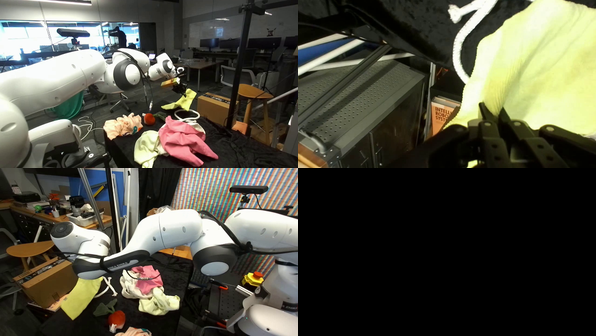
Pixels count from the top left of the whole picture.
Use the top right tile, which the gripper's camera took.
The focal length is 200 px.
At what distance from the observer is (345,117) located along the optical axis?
97.9 centimetres

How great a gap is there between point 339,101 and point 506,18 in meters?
1.02

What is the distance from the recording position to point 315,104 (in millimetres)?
862

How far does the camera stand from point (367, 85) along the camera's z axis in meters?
1.20

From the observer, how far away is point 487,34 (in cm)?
29.8

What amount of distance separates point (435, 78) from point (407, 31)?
109.5cm

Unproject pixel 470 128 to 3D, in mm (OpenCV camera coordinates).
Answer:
(15, 29, 128)

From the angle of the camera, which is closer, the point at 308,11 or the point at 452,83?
the point at 308,11

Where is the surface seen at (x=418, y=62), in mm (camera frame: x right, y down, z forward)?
(-213, -156, 1498)

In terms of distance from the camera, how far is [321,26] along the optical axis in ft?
1.00

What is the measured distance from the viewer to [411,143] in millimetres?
1749

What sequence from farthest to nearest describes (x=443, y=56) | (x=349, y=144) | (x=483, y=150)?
(x=349, y=144)
(x=443, y=56)
(x=483, y=150)

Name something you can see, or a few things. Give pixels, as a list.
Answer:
- white rope [457,47]

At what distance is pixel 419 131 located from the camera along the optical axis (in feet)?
6.00

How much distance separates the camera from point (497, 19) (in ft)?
0.92

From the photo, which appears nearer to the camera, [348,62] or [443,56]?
[443,56]

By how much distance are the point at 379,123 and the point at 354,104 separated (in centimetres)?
16.8

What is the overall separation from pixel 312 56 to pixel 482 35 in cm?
114.3
